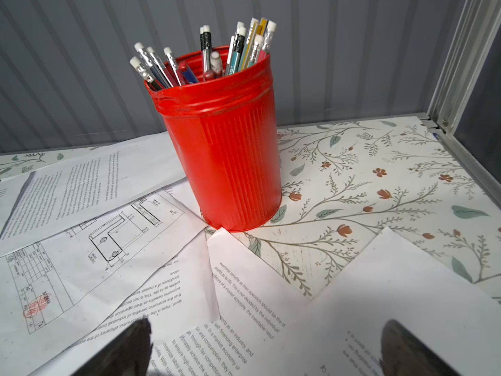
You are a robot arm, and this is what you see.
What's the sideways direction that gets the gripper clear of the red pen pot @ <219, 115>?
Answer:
Right
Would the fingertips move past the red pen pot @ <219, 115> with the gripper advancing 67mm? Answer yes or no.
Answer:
No
